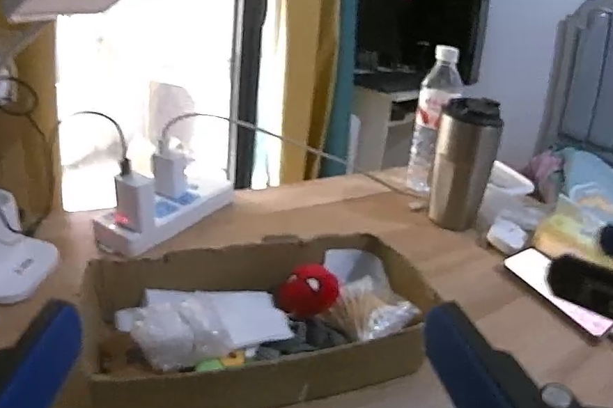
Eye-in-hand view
**To grasp the red plush spider-mask ball, what opening width is needed, in millimeters? Leave out the unit.**
47

**hey which is further back, the power strip or the red plush spider-mask ball**
power strip

**Of the two, the white lamp and the shallow cardboard box, which is closest to the camera?**
shallow cardboard box

